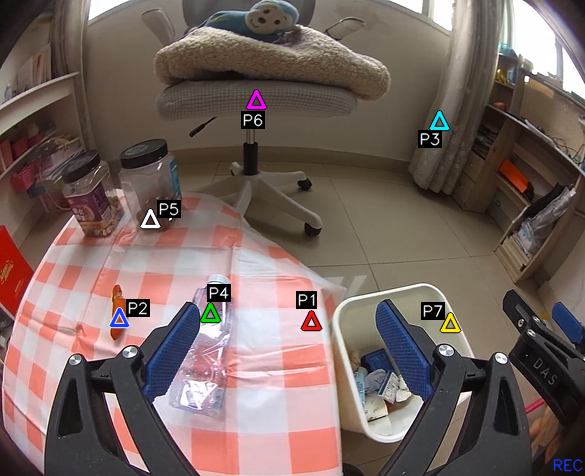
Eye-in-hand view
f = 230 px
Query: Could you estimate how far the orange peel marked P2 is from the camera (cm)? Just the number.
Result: 23.9
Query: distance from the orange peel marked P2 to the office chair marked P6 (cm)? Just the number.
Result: 43.4
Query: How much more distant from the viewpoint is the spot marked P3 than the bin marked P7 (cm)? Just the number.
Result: 55.9
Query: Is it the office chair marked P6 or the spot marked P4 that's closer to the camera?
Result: spot marked P4
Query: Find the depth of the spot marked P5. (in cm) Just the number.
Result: 38.0
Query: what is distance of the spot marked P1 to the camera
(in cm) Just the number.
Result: 29.6
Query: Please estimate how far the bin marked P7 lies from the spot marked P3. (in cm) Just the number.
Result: 108.8
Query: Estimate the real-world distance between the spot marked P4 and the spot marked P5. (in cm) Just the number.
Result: 25.9
